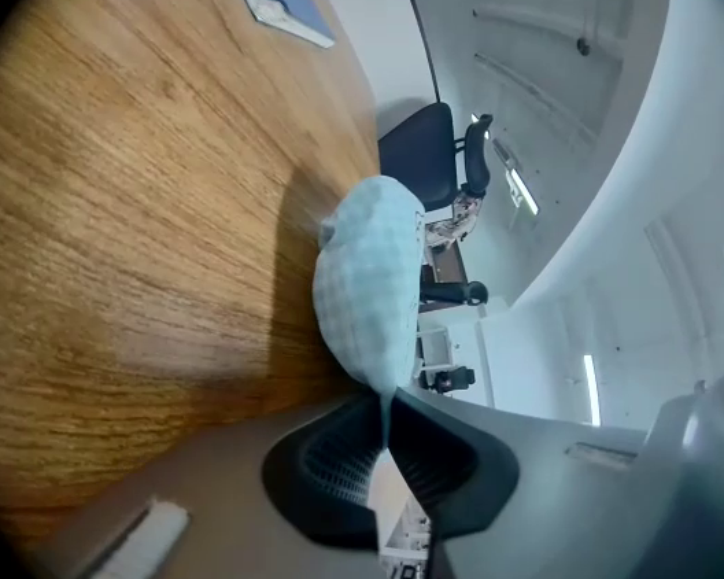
How far off is the pouch at <366, 286> from whoever took this picture?
0.108 m
Let me know the depth of the spot at pixel <239, 373>.
0.071 m
Where along the depth axis is the spot at pixel <410, 249>, counting from the camera?
0.112 m
I want the one farther from the camera, the spot at pixel <402, 291> or the spot at pixel <560, 297>.
the spot at pixel <560, 297>
Given the spot at pixel <476, 384> and the spot at pixel <221, 262>, return the one closer to the camera.
the spot at pixel <221, 262>
Estimate the camera's range to the spot at pixel <438, 194>.
0.895 m
How much is the distance from the spot at pixel <476, 384> to the pouch at <366, 286>?
4.522 m
